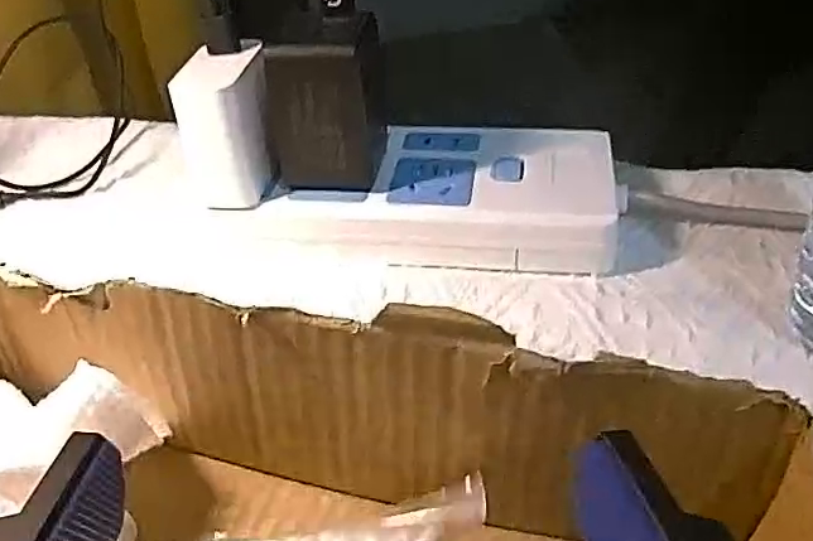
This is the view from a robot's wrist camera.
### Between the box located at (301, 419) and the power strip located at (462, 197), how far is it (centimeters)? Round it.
about 13 cm

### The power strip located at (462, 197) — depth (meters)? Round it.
about 0.31 m

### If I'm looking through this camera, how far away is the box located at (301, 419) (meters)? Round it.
about 0.22 m

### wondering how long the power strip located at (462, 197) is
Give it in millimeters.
about 141 mm

